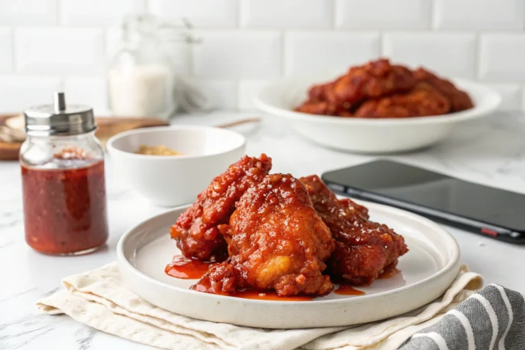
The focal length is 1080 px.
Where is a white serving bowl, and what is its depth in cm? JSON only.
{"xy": [368, 126], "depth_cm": 111.8}
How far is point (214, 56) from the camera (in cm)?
148.6
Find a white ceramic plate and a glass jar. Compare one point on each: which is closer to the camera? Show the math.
White ceramic plate: pixel (294, 314), depth ≈ 66.5 cm
Glass jar: pixel (63, 180), depth ≈ 79.6 cm
Compare the depths: 66.5 < 79.6
Closer to the camera: white ceramic plate
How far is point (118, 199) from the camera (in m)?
0.99
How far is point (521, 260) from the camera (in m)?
0.80
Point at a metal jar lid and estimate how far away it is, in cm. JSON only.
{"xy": [59, 118], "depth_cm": 78.3}
